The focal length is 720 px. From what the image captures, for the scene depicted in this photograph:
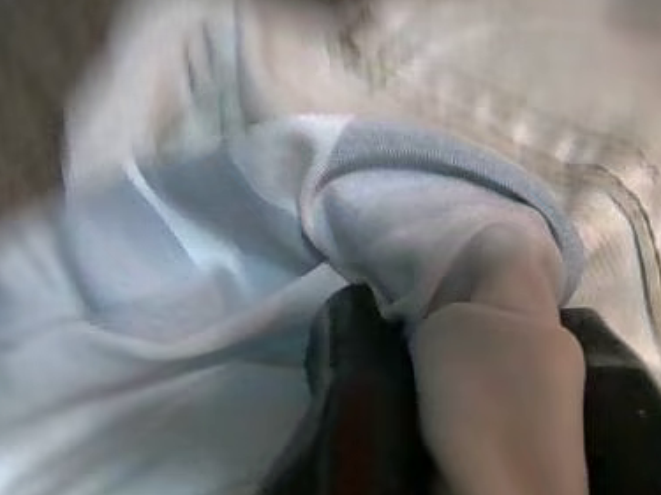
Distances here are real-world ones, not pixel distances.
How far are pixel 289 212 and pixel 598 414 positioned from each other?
5.8 centimetres

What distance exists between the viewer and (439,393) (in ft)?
0.211

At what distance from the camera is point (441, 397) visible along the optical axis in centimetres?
6.4

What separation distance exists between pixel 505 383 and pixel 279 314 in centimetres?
5.1

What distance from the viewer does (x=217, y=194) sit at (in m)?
0.117

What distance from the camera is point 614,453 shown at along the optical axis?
5.7 centimetres

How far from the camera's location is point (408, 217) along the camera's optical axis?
0.297 ft

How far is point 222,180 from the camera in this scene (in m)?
0.115

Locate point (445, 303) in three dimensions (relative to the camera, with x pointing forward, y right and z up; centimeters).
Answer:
(7.4, 1.2, -0.6)

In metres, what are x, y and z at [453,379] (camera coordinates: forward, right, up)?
(0.065, 0.011, -0.012)

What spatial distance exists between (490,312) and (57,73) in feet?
0.790

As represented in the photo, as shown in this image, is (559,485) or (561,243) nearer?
(559,485)

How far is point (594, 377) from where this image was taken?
0.213ft

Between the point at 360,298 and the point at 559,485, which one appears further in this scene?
the point at 360,298

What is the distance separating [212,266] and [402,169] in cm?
3.9

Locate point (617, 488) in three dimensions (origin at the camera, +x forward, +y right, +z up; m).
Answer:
(0.056, 0.024, -0.020)

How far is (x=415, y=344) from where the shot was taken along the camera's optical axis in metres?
0.073

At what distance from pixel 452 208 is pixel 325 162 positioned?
0.074 ft

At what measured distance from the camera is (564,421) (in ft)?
0.197

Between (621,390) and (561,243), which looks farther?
(561,243)
